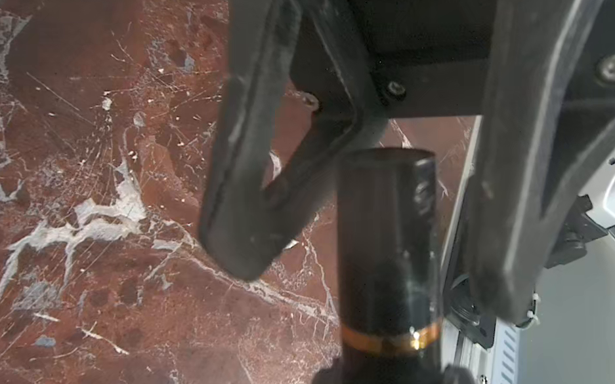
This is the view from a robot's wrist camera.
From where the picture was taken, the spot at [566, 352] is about 51.3cm away.
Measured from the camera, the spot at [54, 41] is 33.6cm away.
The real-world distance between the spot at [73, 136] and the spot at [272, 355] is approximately 18.9cm.
